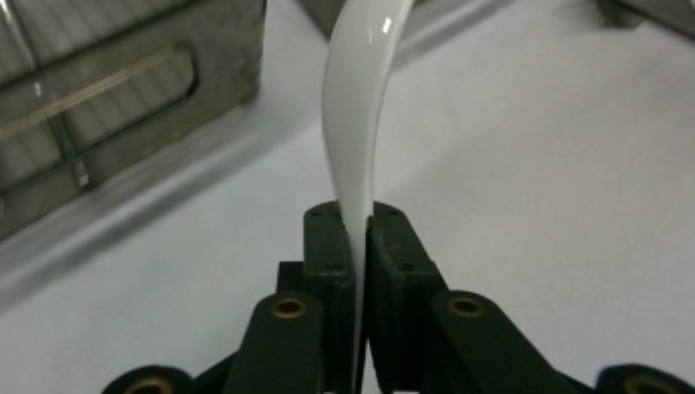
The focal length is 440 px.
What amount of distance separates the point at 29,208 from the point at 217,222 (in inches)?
2.73

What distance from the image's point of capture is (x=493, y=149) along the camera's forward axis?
0.722 ft

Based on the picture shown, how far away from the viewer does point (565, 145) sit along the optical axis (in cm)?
22.9

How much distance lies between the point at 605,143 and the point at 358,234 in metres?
0.194

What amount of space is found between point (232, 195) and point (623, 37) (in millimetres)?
242

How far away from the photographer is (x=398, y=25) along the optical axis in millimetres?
100

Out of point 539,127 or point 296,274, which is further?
point 539,127

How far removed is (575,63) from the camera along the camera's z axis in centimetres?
25.1

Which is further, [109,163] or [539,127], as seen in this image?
[539,127]

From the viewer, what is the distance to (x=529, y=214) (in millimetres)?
212

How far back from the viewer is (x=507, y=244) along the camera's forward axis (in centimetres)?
20.4

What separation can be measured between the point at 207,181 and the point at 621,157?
207 mm

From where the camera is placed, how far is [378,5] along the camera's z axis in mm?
100

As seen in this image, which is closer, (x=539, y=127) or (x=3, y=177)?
(x=3, y=177)

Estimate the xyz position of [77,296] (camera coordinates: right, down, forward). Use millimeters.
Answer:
(-104, 38, 158)

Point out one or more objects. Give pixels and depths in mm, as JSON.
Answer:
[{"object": "white spoon", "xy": [356, 117], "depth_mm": 97}]

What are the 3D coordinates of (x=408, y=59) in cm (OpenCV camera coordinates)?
(3.1, -7.1, 22.9)

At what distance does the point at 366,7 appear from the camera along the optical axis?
0.100 meters
